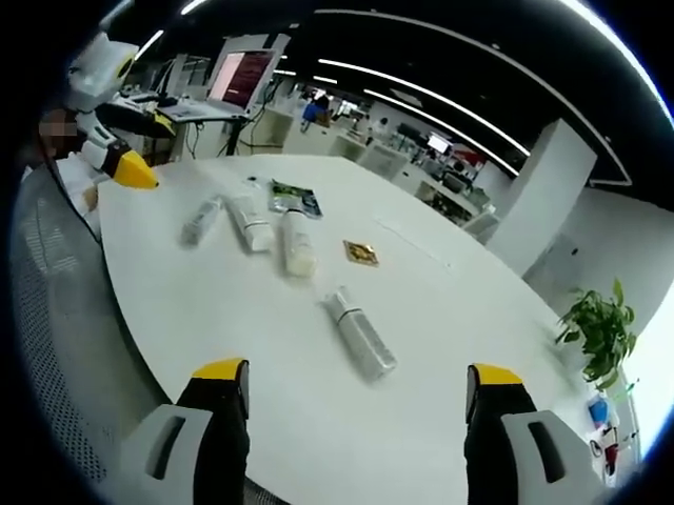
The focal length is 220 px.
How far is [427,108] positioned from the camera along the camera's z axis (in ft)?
14.709

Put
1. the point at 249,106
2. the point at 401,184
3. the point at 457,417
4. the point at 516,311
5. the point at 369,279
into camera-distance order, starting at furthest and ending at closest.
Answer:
the point at 401,184 > the point at 516,311 > the point at 249,106 > the point at 369,279 > the point at 457,417

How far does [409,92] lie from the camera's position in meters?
4.242

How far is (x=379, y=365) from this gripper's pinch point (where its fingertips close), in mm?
105

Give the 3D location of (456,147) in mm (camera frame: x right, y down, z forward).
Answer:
(2757, -2999, 4790)

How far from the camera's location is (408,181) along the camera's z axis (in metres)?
2.292

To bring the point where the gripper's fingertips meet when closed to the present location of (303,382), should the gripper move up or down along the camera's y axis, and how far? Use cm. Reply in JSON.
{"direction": "down", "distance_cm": 6.4}

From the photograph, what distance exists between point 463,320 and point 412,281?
0.137 m

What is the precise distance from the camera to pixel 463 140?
4613 mm

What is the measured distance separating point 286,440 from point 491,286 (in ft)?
2.310

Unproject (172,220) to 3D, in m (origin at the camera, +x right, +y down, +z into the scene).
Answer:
(-0.292, -0.069, 0.272)

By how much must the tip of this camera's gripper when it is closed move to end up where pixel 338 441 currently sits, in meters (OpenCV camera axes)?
(-0.023, 0.111, 0.030)

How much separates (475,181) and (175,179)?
20.713 ft

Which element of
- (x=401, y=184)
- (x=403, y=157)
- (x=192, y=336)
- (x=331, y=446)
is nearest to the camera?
(x=331, y=446)

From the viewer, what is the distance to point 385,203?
773 mm

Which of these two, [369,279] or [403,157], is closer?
[369,279]

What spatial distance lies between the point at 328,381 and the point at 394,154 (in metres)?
1.939

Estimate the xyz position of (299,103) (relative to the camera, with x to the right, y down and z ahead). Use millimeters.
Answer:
(-778, -2410, 2680)

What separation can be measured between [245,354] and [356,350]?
0.399ft

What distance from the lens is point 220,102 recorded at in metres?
0.555

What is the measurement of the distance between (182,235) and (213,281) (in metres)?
0.109

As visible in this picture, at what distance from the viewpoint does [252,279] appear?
0.880ft

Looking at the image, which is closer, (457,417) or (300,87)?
(457,417)

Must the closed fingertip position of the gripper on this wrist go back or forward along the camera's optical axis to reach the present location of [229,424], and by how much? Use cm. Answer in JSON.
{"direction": "back", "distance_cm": 7.1}

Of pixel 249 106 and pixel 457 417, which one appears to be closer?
pixel 457 417

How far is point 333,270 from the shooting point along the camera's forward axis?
352mm

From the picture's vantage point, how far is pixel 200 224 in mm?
254
